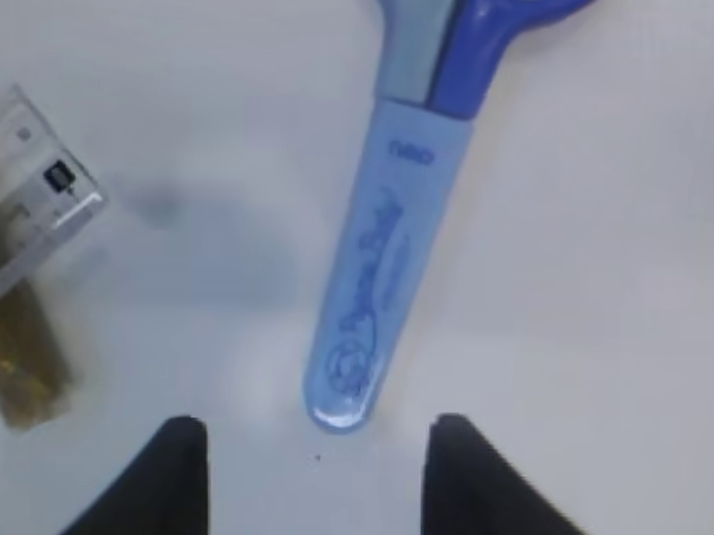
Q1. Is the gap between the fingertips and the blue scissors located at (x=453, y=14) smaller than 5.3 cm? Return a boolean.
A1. false

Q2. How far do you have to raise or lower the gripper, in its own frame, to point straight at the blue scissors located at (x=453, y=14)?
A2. 6.3 cm up

